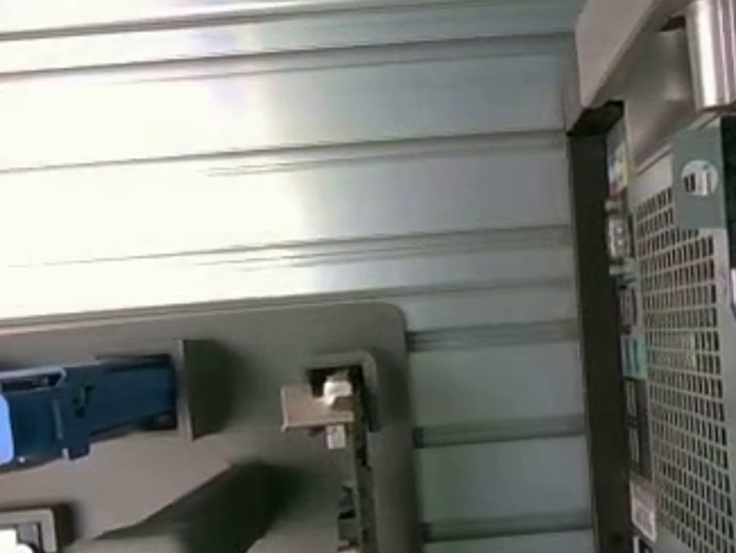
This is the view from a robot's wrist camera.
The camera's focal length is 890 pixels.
| estimated 3D distance, the gpu located at (352, 522) to pixel (703, 87) (m) | 0.170 |
| the gpu located at (352, 522) camera distance (m) | 0.287 |
| deeper of pixel (628, 73) and pixel (583, 162) | pixel (583, 162) |
| pixel (703, 87) observed depth (m) | 0.210 |
| larger camera distance pixel (313, 438) or pixel (623, 89) | pixel (313, 438) |
